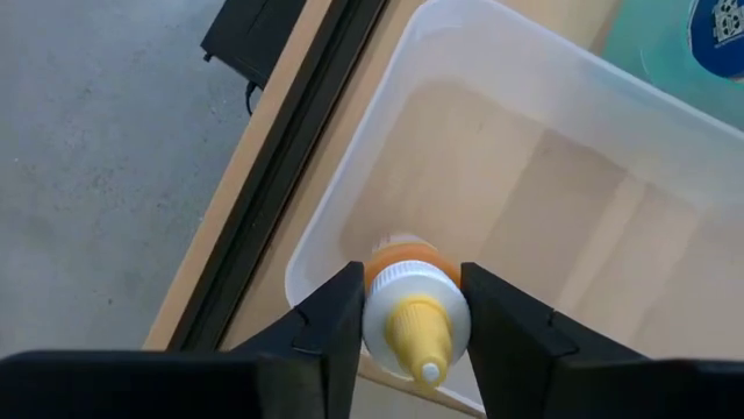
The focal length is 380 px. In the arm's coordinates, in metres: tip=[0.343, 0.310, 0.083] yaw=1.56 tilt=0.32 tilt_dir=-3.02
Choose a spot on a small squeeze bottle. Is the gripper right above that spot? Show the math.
Small squeeze bottle: pixel (415, 322)
Going straight down, the gripper lands at: (410, 278)
Offset right in the picture ≈ 0.001 m
Offset up in the picture ≈ -0.005 m
Picture right, in the arm's axes = (cos(yaw), sin(yaw)) = (cos(1.56), sin(1.56)) = (0.011, 1.000)
Picture up, in the arm's axes = (-sin(yaw), cos(yaw)) = (-1.000, 0.011)
Move = offset right × picture right + offset up × picture up = 0.001 × (0.011, 1.000) + (-0.005) × (-1.000, 0.011) = (0.005, 0.001) m
Target = tip + move = (0.343, 0.310) + (0.005, 0.001) = (0.348, 0.311) m
Distance to move = √(0.005² + 0.001²) = 0.005 m
Lined up (within 0.02 m)? 0.005 < 0.02, so yes
